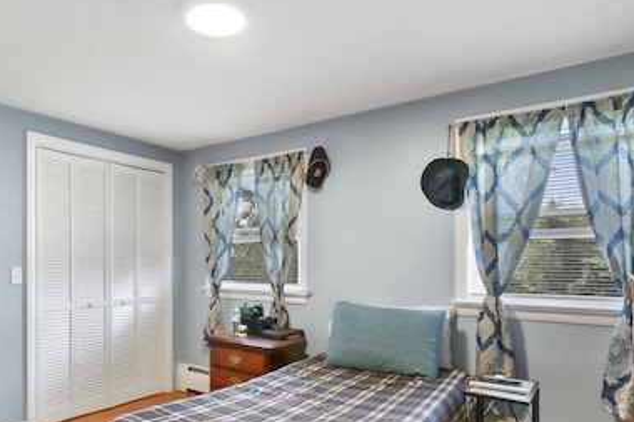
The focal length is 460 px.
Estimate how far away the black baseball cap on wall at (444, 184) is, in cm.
296.3
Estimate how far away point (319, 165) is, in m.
3.52
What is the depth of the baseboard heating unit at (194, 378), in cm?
439.8
